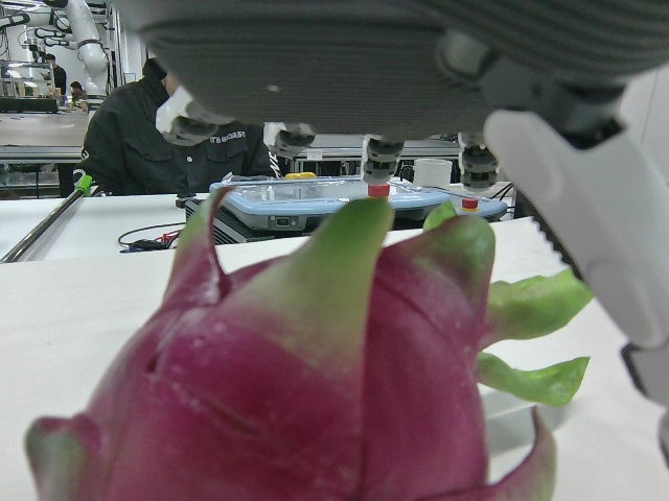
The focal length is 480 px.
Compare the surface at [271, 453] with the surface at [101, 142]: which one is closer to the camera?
That's the surface at [271, 453].

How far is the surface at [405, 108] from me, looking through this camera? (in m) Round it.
Roughly 0.10 m from the viewpoint.

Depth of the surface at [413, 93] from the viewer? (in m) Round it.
The camera is 0.09 m from the surface at [413, 93].

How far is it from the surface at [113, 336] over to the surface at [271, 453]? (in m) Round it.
Around 0.25 m.

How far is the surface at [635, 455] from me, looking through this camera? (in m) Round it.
Its depth is about 0.20 m.

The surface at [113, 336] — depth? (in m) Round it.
About 0.29 m from the camera.

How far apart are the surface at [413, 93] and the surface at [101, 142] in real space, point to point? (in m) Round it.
My estimate is 1.34 m.

